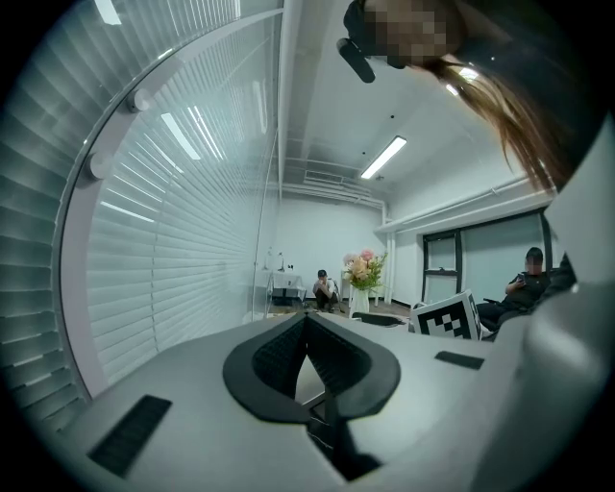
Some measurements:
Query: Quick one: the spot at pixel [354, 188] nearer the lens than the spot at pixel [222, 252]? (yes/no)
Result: no
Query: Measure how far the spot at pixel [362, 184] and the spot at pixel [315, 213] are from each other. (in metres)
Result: around 1.49 m
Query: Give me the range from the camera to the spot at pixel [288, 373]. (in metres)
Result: around 0.08 m
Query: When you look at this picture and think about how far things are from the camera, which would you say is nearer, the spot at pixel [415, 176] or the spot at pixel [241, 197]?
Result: the spot at pixel [241, 197]
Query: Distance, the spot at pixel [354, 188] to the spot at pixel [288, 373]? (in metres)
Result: around 3.94 m
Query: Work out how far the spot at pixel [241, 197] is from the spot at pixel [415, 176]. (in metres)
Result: around 3.90 m
